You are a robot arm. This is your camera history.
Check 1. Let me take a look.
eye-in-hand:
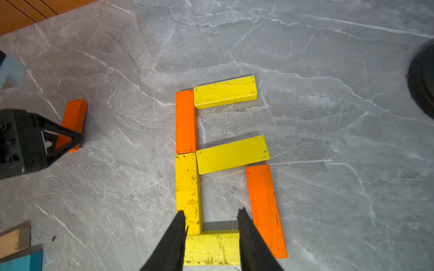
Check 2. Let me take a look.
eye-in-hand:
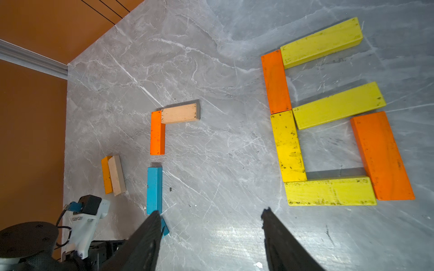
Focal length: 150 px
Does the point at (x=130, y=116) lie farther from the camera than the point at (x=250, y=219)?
yes
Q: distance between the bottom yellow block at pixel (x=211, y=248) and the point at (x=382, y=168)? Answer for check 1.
The point at (x=382, y=168) lies at a distance from the bottom yellow block at pixel (x=211, y=248) of about 0.21 m.
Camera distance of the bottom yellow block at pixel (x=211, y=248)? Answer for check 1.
Seen from the camera, the bottom yellow block at pixel (x=211, y=248) lies at a depth of 0.17 m.
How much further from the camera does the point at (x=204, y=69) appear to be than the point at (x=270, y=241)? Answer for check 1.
Along the optical axis, the point at (x=204, y=69) is offset behind the point at (x=270, y=241) by 0.09 m.
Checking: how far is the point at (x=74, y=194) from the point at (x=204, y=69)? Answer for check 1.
The point at (x=74, y=194) and the point at (x=204, y=69) sit about 0.28 m from each other.
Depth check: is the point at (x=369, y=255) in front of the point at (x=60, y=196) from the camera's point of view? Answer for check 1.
yes
